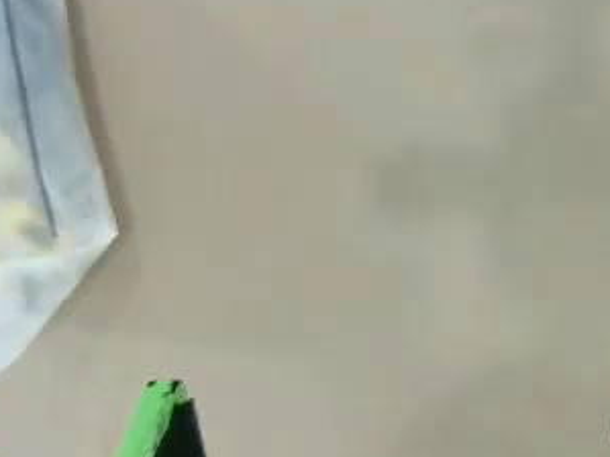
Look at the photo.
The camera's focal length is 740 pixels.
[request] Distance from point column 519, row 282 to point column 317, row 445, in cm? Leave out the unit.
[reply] 17.4
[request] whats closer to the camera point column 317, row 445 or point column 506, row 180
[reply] point column 506, row 180
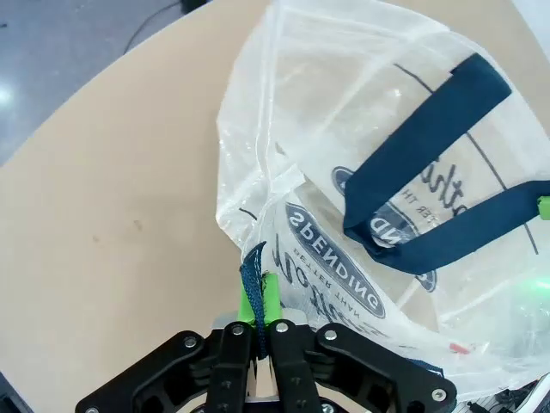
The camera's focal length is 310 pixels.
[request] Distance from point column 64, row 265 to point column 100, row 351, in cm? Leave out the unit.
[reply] 11.8
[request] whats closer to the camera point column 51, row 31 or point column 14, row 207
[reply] point column 14, row 207
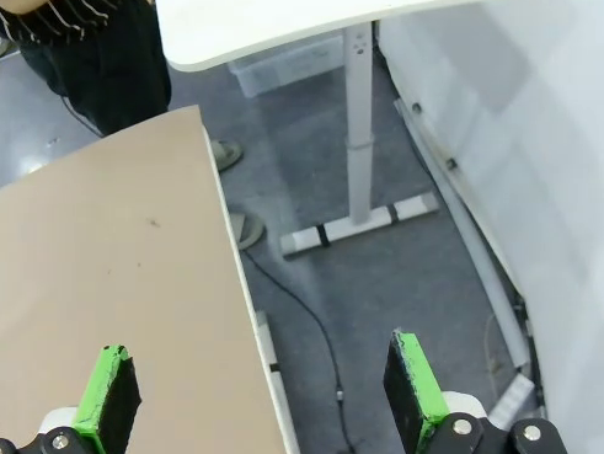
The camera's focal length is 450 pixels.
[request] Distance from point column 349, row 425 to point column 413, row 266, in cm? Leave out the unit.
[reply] 49.5
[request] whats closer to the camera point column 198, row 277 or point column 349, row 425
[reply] point column 198, row 277
